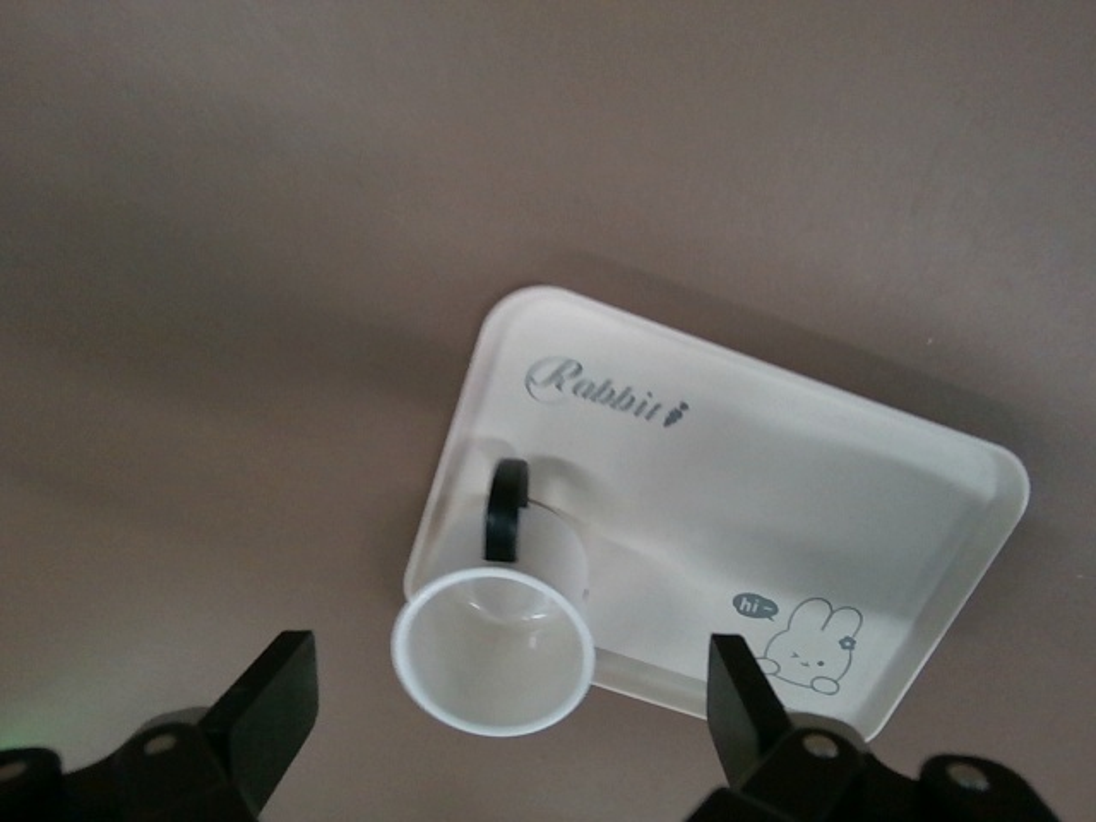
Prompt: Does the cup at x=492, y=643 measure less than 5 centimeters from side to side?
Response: no

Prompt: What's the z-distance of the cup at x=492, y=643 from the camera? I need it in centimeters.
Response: ~37.8 centimeters

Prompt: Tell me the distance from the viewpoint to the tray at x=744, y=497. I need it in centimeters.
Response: ~37.2 centimeters

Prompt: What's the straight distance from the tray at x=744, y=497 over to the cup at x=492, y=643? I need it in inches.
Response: ~6.5 inches

